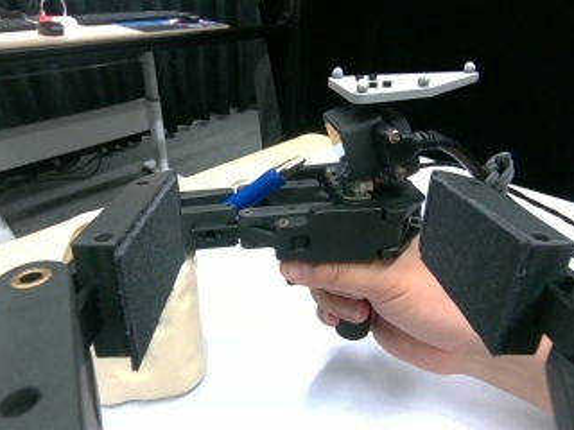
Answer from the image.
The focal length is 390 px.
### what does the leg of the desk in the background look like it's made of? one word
metal

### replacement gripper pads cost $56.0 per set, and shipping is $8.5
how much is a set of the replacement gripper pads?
$56.0 per set

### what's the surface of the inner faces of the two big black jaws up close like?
they look dark and slightly rough, like foam or rubber pads.

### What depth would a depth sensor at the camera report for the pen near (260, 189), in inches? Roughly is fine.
9

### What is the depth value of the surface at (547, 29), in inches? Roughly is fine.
31

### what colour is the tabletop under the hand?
white

